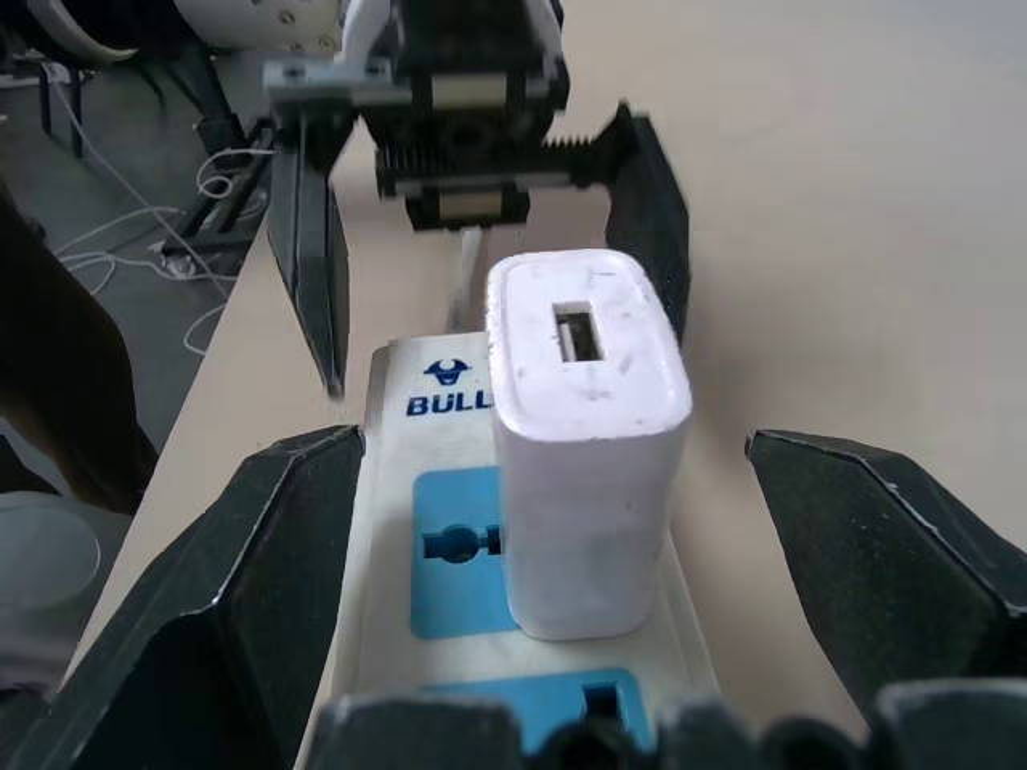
Could you tell me the width of the charger? -> 0.9 inches
What's the end-to-end length of the charger? -> 2.2 inches
what depth is the charger at -> 2.8 inches
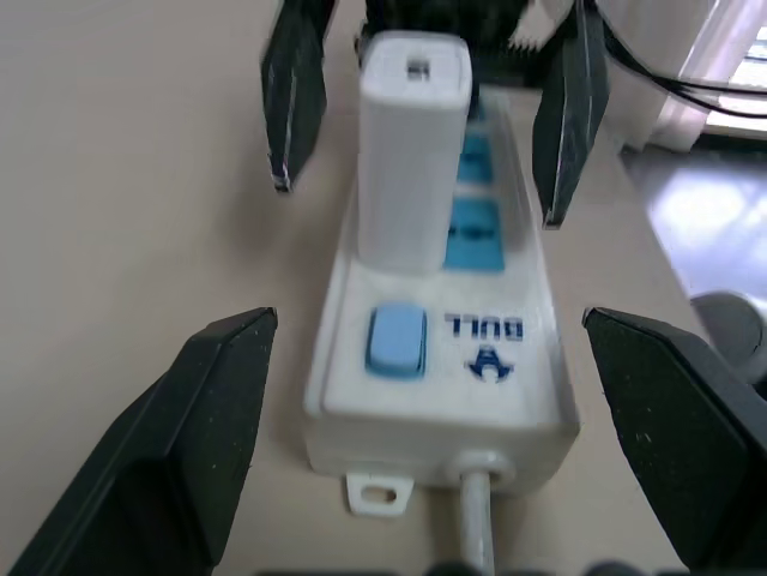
Could you tell me the width of the switch? -> 0.5 inches
what depth is the switch at -> 3.9 inches
